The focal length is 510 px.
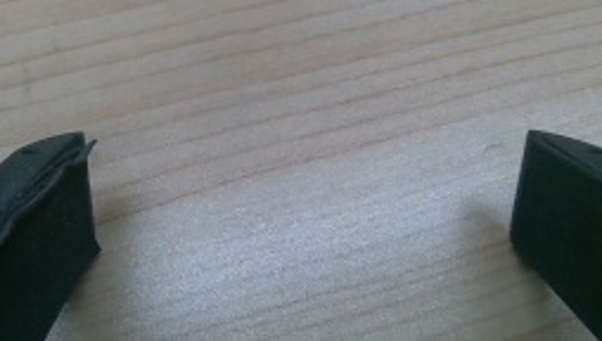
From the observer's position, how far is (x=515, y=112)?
0.122m

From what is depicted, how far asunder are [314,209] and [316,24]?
0.048 meters

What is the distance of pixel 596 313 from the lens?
8.1 centimetres

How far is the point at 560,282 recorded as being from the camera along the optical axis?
0.088 meters

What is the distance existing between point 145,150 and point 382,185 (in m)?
0.052

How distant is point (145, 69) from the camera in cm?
11.8

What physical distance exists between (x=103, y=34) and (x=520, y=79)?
101 millimetres

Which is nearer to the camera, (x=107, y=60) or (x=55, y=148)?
(x=55, y=148)

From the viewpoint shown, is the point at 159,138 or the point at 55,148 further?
the point at 159,138

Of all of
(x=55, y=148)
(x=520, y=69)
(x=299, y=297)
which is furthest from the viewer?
(x=520, y=69)

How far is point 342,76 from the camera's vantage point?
0.122 metres

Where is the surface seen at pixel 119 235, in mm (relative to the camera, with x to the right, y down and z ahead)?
(-37, 13, 103)

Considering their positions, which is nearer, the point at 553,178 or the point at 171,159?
the point at 553,178

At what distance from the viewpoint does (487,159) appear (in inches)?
4.61

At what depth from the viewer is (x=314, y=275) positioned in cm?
10.4

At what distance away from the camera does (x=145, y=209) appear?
10.6 centimetres

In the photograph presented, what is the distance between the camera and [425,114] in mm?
120

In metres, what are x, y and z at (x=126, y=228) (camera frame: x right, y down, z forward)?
(-0.036, 0.012, 0.104)

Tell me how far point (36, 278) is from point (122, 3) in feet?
0.267

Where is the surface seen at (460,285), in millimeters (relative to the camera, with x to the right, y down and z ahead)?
(31, 22, 106)

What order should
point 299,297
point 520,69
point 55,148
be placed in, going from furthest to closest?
point 520,69 > point 299,297 > point 55,148

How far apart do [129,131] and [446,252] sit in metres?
0.072

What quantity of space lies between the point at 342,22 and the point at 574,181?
0.067m
